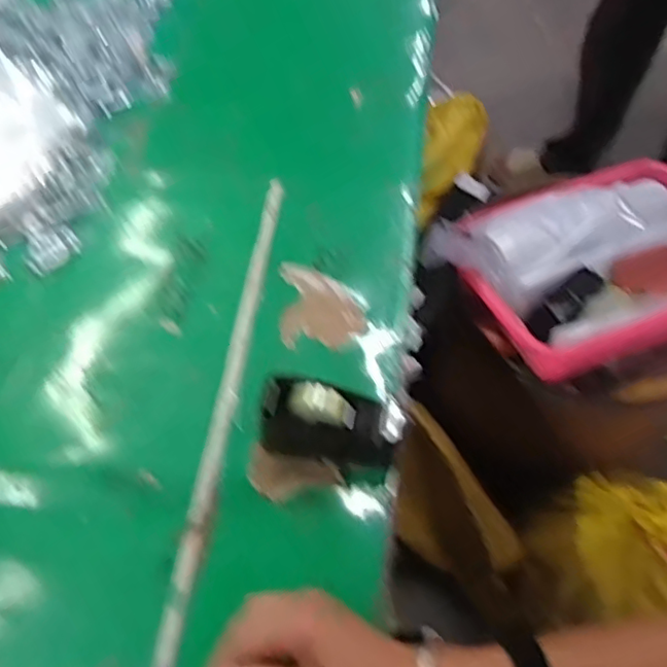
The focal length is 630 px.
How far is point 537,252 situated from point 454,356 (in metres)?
0.339

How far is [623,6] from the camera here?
3.453 feet

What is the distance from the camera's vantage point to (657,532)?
695mm

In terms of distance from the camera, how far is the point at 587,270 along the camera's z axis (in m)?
0.752

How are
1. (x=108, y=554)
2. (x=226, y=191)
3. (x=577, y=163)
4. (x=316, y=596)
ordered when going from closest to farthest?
(x=316, y=596) < (x=108, y=554) < (x=226, y=191) < (x=577, y=163)

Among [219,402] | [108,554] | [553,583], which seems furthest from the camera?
[553,583]

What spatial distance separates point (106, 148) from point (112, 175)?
0.042 meters

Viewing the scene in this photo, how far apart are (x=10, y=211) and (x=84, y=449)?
0.922 feet

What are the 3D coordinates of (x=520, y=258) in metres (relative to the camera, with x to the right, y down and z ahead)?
(0.232, -0.094, 0.780)

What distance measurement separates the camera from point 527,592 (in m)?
0.847

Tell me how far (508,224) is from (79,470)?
57.1cm

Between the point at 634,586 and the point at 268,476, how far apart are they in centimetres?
54.2

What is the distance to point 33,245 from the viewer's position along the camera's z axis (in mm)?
643

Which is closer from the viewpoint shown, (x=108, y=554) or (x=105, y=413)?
(x=108, y=554)

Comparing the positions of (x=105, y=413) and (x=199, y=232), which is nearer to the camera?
(x=105, y=413)

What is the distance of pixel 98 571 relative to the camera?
1.647 ft

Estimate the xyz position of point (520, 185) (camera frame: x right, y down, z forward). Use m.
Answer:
(0.425, -0.338, 1.419)

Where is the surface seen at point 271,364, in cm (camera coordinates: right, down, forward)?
(-5.7, 2.8, 57.2)

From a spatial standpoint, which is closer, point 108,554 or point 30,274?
point 108,554

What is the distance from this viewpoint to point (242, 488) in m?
0.522

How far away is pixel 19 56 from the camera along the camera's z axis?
29.10 inches

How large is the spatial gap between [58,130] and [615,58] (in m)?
0.989

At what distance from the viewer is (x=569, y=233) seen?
2.571ft
